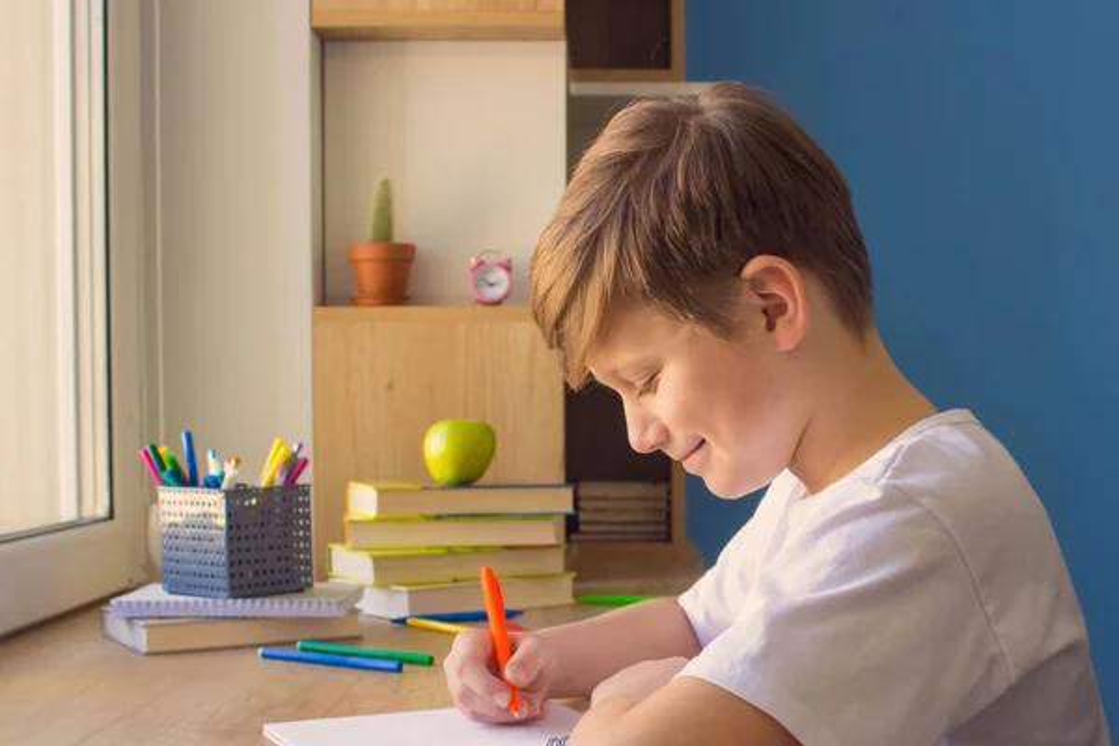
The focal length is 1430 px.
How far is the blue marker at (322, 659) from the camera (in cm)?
121.3
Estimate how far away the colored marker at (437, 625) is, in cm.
138.9
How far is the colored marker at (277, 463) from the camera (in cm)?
139.0
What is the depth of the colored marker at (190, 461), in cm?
140.4
